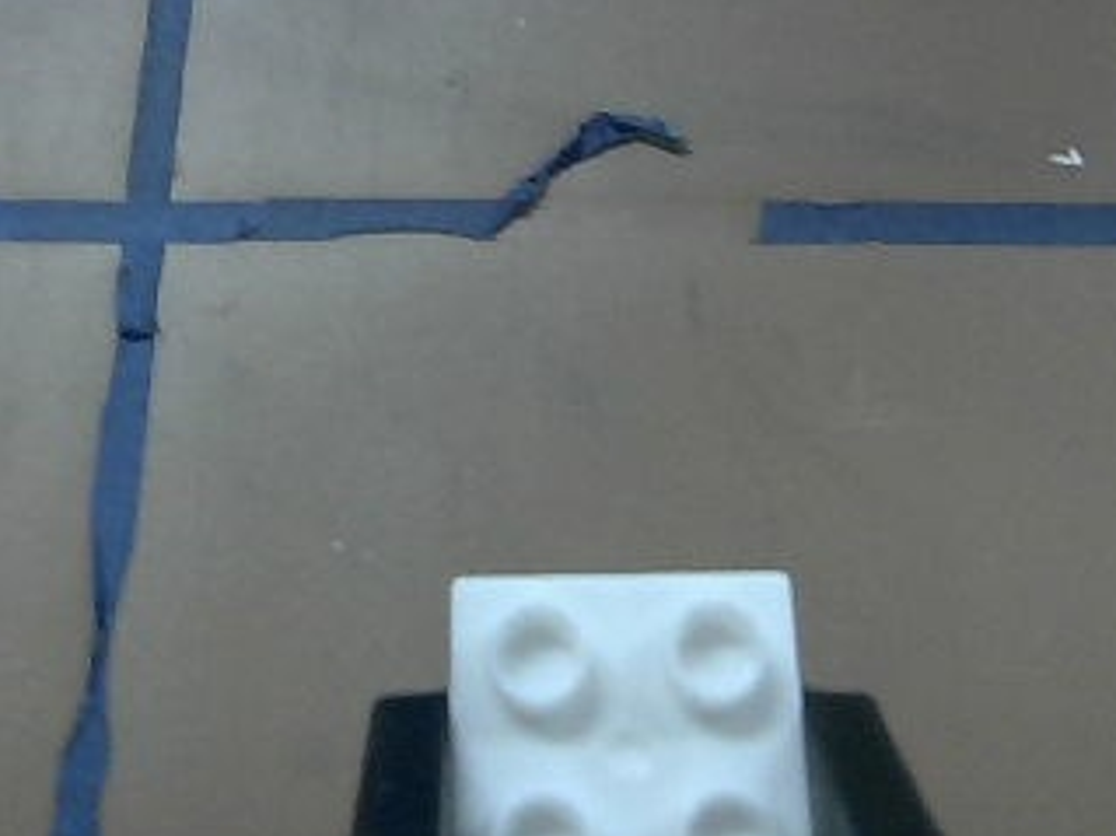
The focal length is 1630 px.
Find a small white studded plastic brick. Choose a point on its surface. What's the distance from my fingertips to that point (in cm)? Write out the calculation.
Where the fingertips would meet: pixel (623, 795), depth ~ 16.0 cm
Small white studded plastic brick: pixel (624, 708), depth ~ 14.9 cm
Ahead = object depth - fingertip depth = 14.9 - 16.0 = -1.1 cm
Right of the fingertips ~ -0.1 cm
Down from the fingertips ~ -1.2 cm
Straight-line distance = sqrt(ahead**2 + right**2 + down**2) = sqrt((-1.1)**2 + (-0.1)**2 + (-1.2)**2) = 1.6 cm
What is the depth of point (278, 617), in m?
0.32
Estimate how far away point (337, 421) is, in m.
0.34
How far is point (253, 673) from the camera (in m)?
0.32
